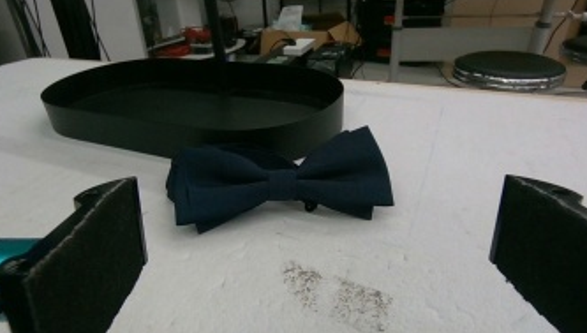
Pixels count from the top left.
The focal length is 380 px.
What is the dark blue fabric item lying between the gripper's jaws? A bow tie
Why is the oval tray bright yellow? It isn't yellow; it's black.
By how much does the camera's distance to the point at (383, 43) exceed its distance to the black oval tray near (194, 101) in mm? 2409 mm
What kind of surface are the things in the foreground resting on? They are resting on a white tabletop with some dark smudges on it.
